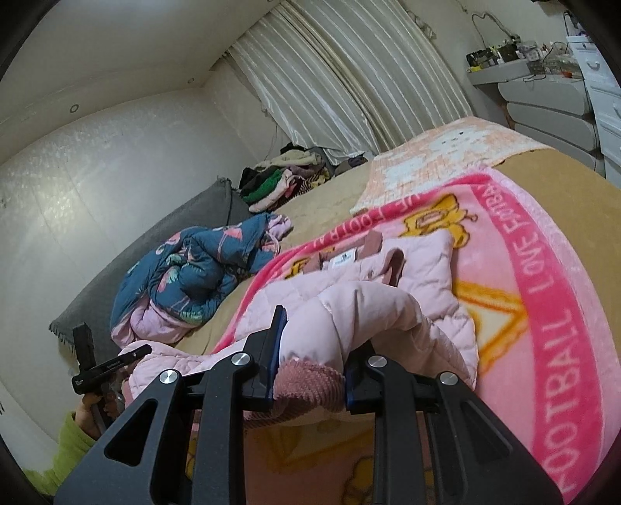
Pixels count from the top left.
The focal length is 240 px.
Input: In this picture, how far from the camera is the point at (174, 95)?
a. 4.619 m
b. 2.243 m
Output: b
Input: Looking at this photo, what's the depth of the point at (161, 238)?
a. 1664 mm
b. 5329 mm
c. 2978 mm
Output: a
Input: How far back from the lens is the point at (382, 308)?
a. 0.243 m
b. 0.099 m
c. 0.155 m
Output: b
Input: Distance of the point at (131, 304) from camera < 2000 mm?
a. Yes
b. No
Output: a
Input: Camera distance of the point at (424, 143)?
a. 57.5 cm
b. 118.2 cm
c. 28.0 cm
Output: b
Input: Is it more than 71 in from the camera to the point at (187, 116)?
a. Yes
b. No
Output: a
